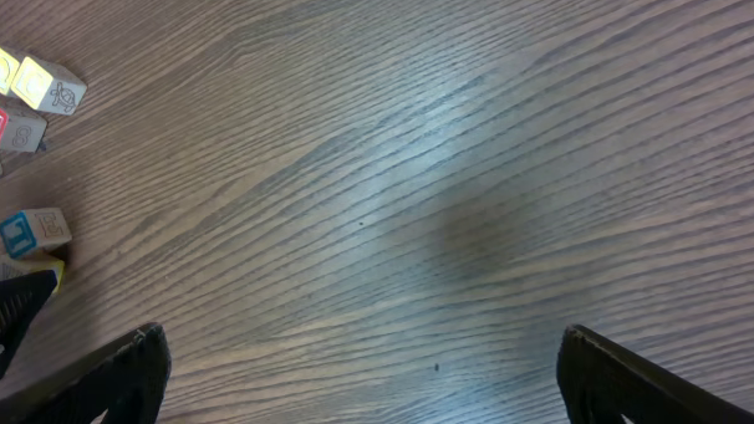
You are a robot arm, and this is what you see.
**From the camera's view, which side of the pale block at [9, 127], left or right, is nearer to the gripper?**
right

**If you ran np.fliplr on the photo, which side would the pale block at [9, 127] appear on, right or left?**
right

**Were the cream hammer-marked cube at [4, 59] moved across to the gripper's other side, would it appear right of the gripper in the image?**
yes

